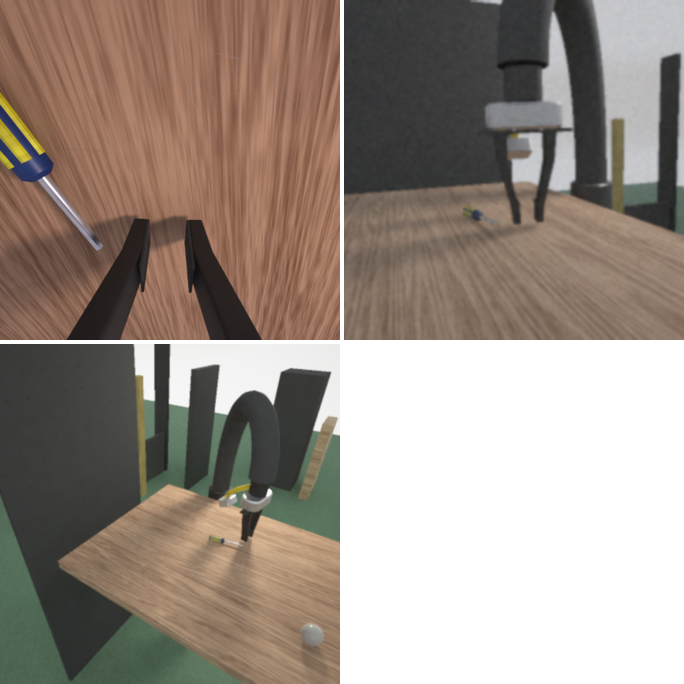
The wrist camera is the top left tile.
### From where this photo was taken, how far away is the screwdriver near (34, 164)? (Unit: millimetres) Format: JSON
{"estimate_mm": 81}

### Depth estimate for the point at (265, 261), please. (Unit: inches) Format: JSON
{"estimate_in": 5.1}

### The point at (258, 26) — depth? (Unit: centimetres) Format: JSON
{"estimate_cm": 7.2}

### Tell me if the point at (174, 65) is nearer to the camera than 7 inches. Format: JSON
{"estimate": true}

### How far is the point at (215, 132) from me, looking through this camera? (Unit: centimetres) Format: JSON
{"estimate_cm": 9.0}

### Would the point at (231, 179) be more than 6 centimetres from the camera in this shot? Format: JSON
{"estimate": true}

